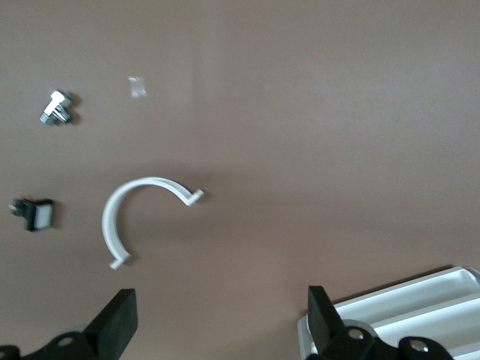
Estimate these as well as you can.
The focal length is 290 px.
How far does the hand have to reach forward to get level with the white curved strip?
0.308 metres.
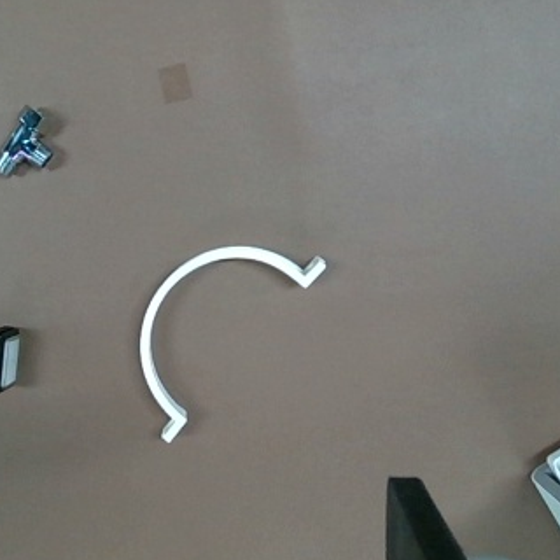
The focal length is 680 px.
How far does the hand have to reach forward to get level with the white curved strip?
0.402 metres.
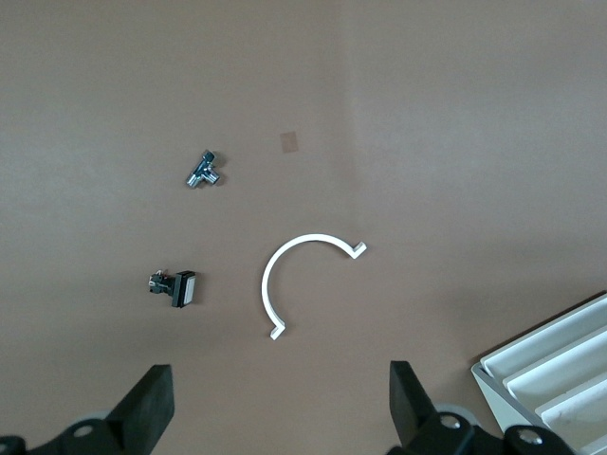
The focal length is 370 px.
How far does the hand have to reach forward to get level with the white curved strip?
0.388 metres.
